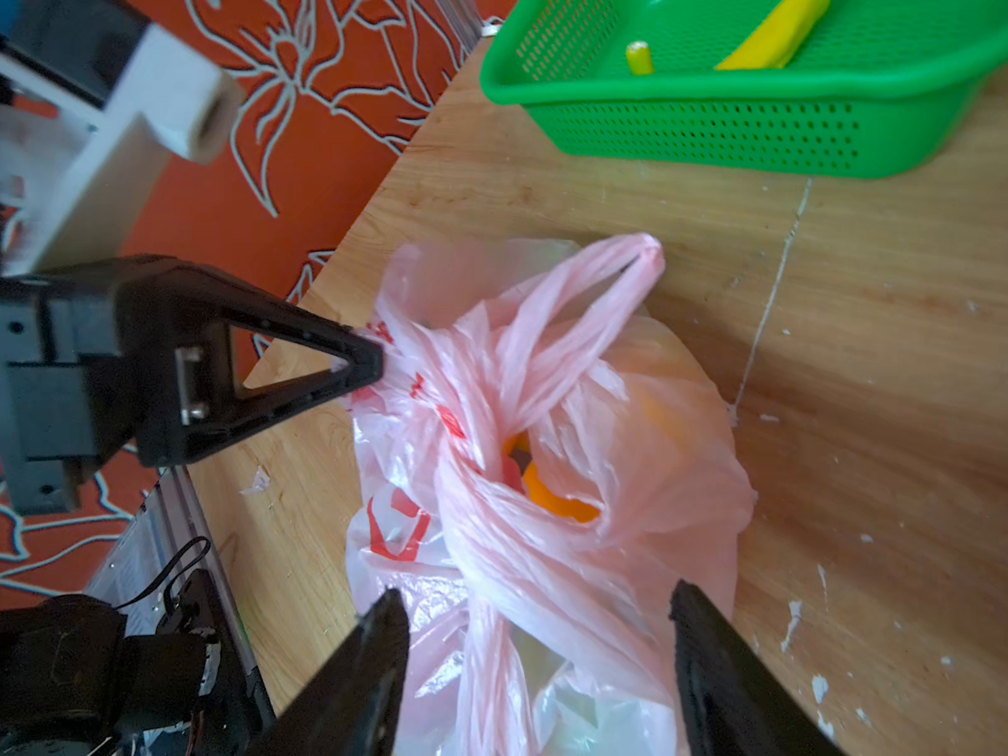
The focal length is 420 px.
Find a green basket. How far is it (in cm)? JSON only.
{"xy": [872, 96], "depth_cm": 19.3}
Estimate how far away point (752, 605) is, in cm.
21.1
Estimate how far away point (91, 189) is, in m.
0.135
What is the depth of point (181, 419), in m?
0.155
